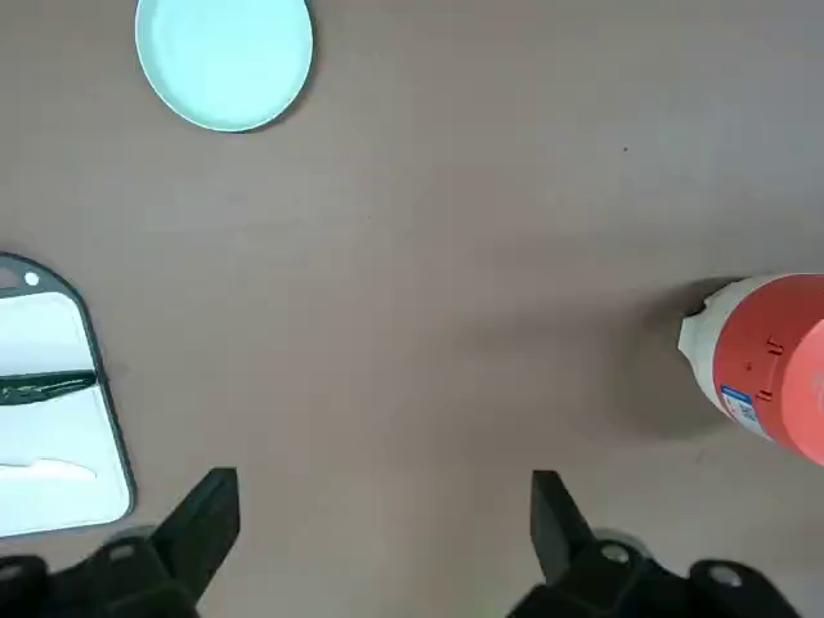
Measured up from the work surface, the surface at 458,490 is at 0 millimeters.
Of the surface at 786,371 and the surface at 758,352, the surface at 758,352 is lower.
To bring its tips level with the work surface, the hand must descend 415 millimeters.
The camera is 559 millimeters above the work surface.
